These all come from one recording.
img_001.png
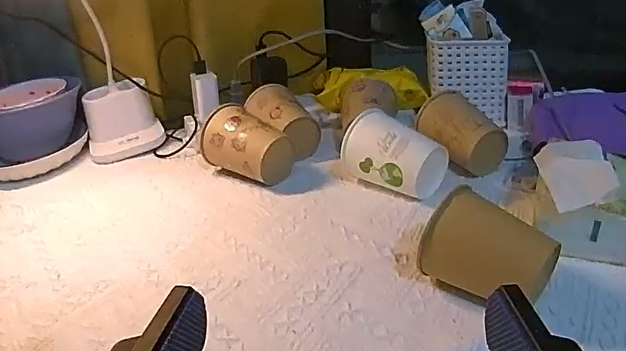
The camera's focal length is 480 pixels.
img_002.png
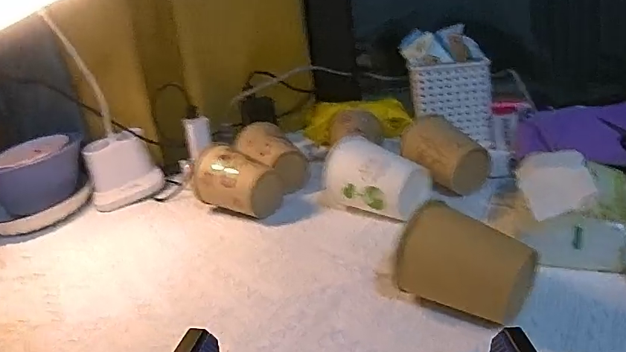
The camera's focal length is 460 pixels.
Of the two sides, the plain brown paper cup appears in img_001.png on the right.
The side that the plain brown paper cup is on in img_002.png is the right.
